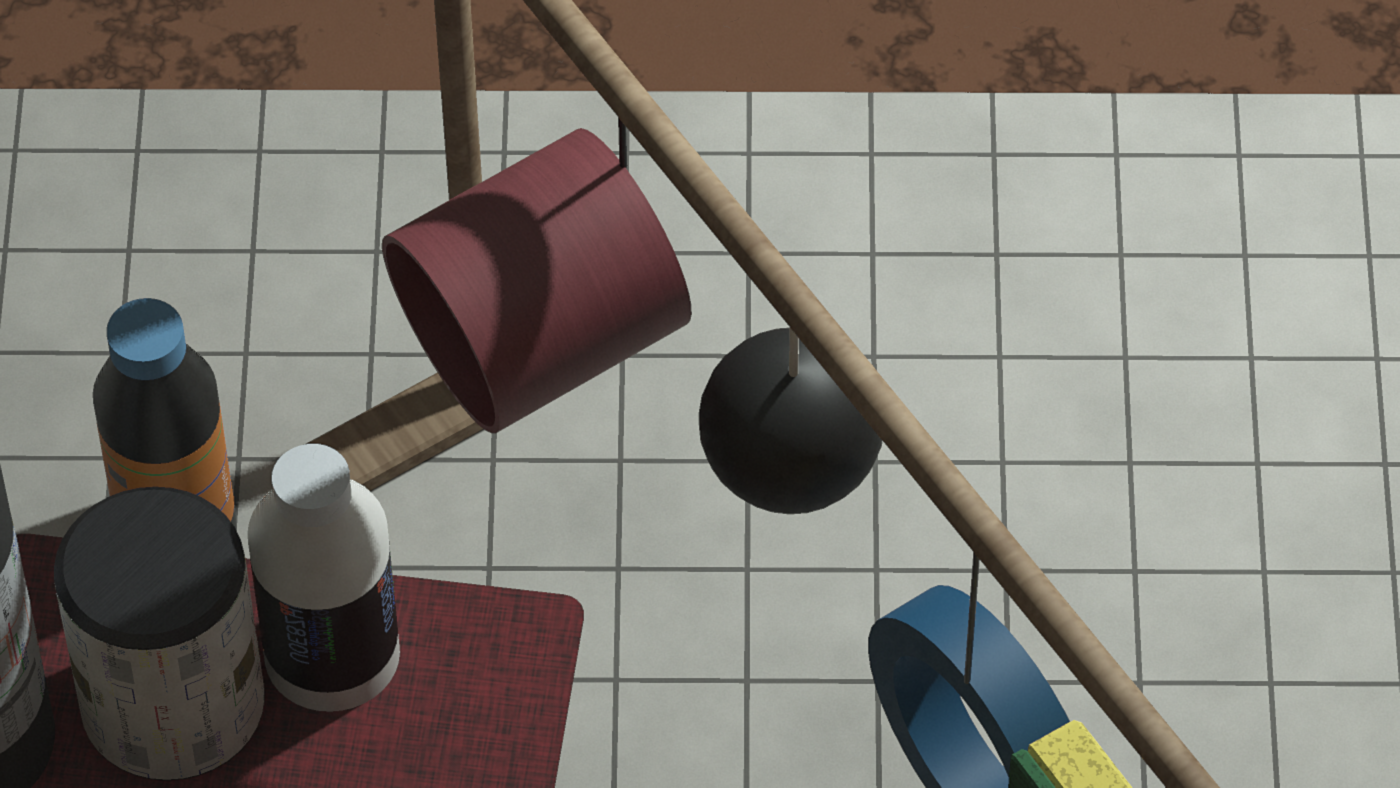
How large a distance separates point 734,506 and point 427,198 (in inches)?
8.09

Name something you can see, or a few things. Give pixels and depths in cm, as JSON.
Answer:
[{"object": "can", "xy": [160, 632], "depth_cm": 202.1}, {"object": "ball", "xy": [782, 429], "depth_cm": 185.2}]

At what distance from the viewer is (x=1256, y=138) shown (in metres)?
2.287

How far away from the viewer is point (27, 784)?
2.105 metres

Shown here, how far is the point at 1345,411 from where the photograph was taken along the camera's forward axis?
2.208 metres

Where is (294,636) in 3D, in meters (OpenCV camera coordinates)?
(-0.160, 0.096, 2.083)

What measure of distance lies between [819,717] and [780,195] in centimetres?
26.0

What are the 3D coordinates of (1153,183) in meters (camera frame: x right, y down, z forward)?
(0.196, -0.091, 2.274)

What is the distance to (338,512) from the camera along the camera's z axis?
2.035m

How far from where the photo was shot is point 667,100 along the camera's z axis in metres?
2.300

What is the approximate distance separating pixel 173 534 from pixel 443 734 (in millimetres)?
151

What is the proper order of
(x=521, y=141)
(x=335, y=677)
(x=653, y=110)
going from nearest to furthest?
(x=653, y=110) → (x=335, y=677) → (x=521, y=141)

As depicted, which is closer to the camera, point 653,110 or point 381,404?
point 653,110

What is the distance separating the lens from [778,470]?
1.857 metres

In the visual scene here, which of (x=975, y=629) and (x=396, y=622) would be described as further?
(x=396, y=622)

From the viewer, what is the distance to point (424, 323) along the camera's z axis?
1962mm

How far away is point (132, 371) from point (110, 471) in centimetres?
7.3

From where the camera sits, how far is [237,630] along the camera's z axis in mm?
2050
